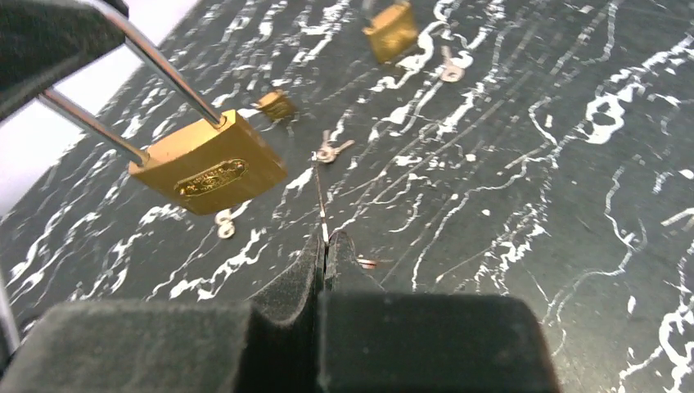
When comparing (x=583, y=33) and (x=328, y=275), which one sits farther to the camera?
(x=583, y=33)

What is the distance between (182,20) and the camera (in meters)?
0.545

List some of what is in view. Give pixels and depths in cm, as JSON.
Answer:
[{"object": "brass padlock", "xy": [209, 166], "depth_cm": 15.5}, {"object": "small key", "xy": [321, 201], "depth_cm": 32.6}]

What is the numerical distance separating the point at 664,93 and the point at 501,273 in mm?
177

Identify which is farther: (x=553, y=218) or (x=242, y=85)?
(x=242, y=85)

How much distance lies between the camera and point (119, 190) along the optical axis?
1.450ft

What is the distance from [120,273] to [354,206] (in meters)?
0.277

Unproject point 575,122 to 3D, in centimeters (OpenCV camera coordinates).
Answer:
(17.4, -5.9, 26.9)

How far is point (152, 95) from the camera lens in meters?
0.495

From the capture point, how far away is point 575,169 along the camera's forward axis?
0.256 meters

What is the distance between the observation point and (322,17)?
42.3 centimetres

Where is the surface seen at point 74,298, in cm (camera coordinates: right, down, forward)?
(-31.1, 11.2, 39.9)

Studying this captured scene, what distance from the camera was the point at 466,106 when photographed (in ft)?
1.010

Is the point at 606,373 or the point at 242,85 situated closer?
the point at 606,373

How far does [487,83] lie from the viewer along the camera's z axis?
1.014 ft

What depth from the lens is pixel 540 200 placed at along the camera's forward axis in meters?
0.257

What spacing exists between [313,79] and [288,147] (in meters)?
0.086

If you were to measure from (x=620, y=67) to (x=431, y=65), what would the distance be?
5.88 inches
